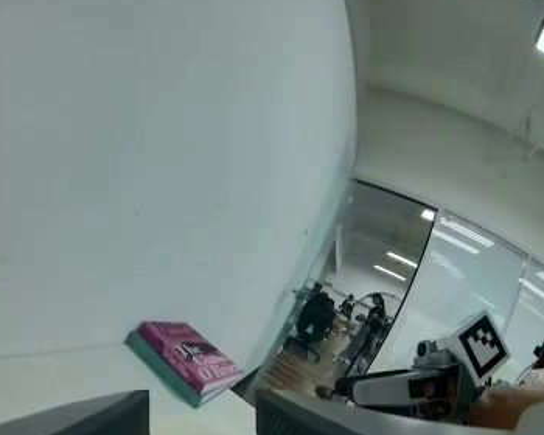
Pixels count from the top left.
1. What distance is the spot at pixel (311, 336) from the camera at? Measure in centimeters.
Around 349 centimeters.
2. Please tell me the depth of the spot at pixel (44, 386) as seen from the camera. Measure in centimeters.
Looks like 19 centimeters.
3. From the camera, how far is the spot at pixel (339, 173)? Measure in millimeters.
The camera is 2006 millimeters from the spot at pixel (339, 173).
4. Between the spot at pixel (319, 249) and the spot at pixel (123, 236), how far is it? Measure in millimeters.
They're about 1906 millimeters apart.
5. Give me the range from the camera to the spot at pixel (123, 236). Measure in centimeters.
Estimated at 38 centimeters.
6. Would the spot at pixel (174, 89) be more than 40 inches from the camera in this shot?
nope
